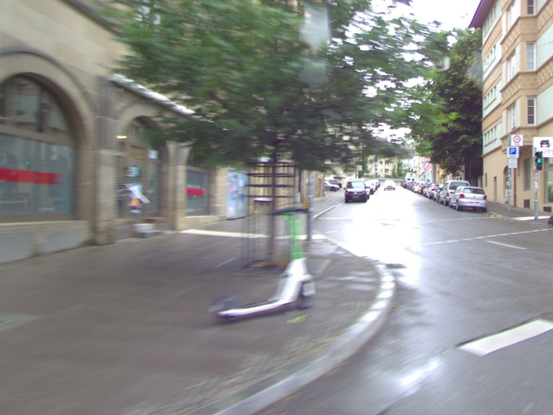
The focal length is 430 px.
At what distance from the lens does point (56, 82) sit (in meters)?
8.42

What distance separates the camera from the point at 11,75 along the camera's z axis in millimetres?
7746

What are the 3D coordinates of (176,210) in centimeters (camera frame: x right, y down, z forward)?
(-296, 8, 1298)

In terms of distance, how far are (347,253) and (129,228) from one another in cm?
541

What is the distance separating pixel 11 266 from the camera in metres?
7.32

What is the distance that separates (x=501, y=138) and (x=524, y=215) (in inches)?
570

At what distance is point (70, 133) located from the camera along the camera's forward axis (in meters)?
9.52

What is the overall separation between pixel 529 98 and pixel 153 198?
2244 centimetres

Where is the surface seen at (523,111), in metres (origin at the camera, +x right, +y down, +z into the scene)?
(14.52, -5.43, 24.09)

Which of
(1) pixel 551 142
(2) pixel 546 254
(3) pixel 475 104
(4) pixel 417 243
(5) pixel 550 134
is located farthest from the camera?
(3) pixel 475 104

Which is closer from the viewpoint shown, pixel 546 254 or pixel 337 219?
pixel 546 254

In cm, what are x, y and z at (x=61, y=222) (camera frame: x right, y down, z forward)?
(-420, 27, 869)

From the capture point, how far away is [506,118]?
27519 mm

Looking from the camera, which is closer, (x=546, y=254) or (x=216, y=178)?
(x=546, y=254)

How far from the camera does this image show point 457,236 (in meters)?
13.0

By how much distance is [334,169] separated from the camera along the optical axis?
7.67m

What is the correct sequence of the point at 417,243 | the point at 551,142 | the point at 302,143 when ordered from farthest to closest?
the point at 551,142 → the point at 417,243 → the point at 302,143

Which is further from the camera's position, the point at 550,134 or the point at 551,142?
the point at 550,134

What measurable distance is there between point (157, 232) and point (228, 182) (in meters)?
6.32

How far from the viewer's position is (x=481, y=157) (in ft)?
126

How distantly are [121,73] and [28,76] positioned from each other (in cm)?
315

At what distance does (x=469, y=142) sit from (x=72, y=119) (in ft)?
120

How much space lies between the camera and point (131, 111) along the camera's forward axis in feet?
35.4
